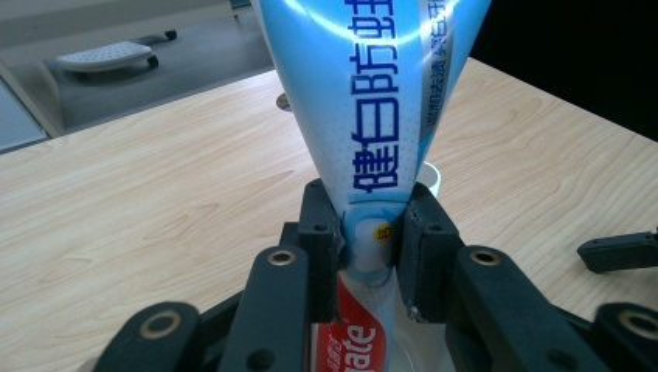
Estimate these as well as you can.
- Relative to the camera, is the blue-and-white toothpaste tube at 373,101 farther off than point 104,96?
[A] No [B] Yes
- [A] No
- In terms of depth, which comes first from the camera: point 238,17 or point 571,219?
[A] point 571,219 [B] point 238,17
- [A] point 571,219
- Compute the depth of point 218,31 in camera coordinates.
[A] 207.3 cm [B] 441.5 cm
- [A] 207.3 cm
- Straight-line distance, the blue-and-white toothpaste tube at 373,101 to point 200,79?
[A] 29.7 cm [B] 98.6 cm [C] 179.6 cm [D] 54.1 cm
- [C] 179.6 cm
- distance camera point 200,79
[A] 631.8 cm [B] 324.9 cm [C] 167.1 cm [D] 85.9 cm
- [C] 167.1 cm
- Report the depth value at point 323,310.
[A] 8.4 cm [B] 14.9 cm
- [A] 8.4 cm
